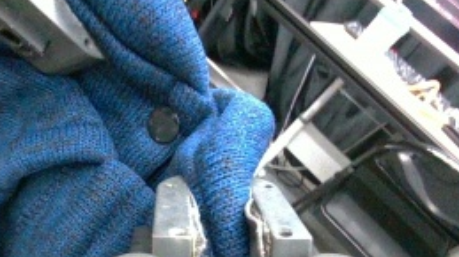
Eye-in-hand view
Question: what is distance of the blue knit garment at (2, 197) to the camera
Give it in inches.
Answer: 4.4 inches

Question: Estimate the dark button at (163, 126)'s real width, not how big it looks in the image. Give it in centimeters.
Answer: 1.1 centimeters

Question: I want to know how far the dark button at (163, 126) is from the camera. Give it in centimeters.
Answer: 13.5 centimeters

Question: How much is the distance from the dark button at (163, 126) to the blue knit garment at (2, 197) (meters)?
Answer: 0.057 meters

